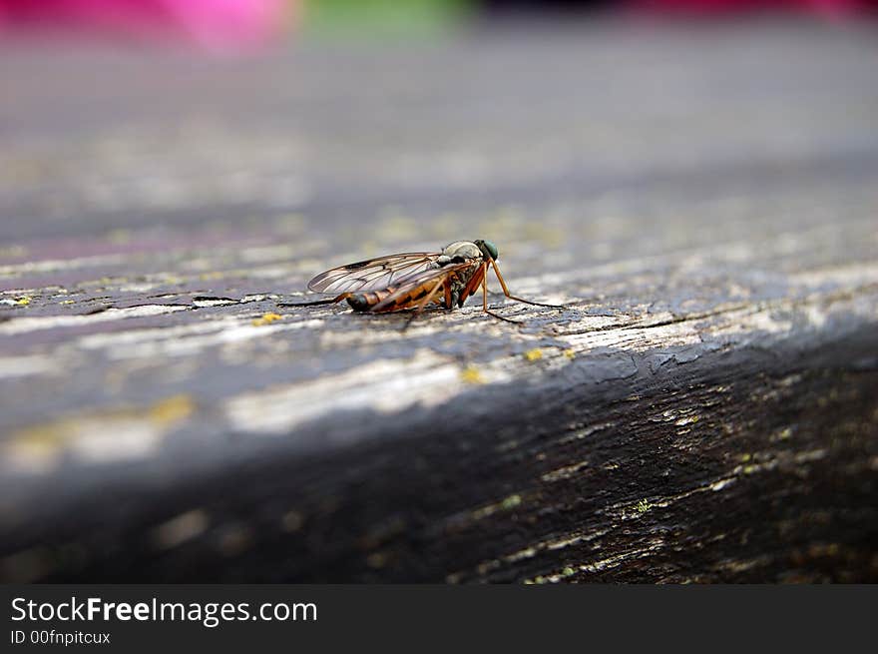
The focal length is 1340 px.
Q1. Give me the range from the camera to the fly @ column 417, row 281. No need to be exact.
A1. I'd estimate 93 millimetres.

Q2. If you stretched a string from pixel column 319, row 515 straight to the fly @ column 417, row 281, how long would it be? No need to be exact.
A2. Roughly 28 millimetres in a straight line.

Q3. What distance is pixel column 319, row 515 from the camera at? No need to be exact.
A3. It's 69 millimetres away.

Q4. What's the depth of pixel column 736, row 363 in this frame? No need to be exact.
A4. I'd say 85 millimetres.

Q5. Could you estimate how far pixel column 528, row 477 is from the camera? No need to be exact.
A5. That's 76 millimetres.

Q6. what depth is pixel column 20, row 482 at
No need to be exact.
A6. Looks like 62 millimetres.

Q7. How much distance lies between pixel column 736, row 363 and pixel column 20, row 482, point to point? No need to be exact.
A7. Estimated: 45 millimetres.

